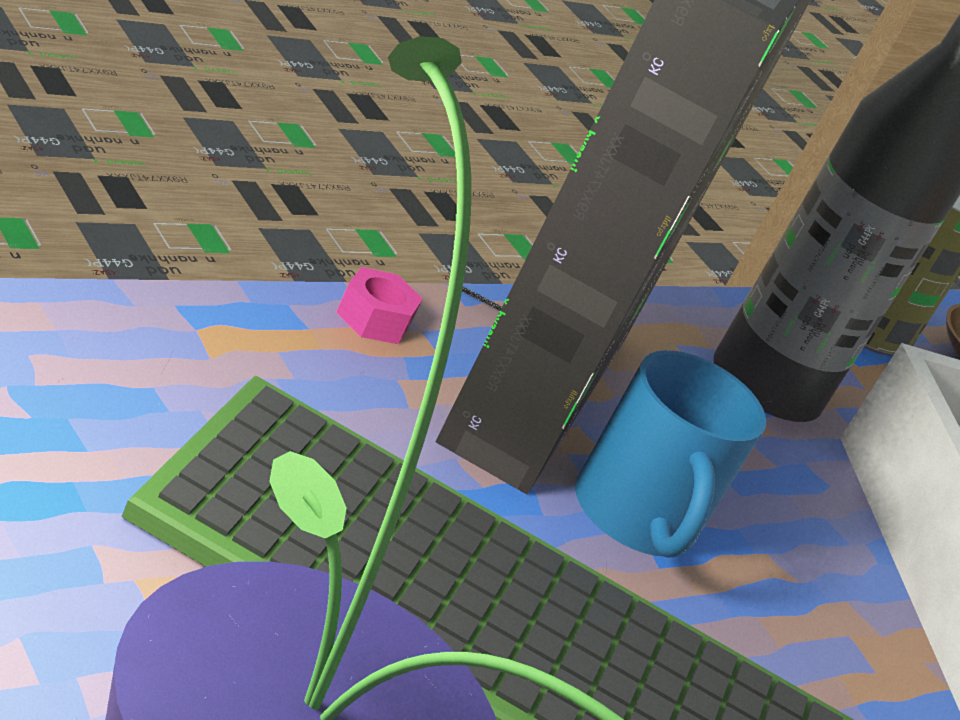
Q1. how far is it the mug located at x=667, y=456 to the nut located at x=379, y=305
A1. 7 in.

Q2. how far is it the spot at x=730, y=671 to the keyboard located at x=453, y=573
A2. 6 in.

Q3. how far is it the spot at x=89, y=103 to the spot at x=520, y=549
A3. 87 in.

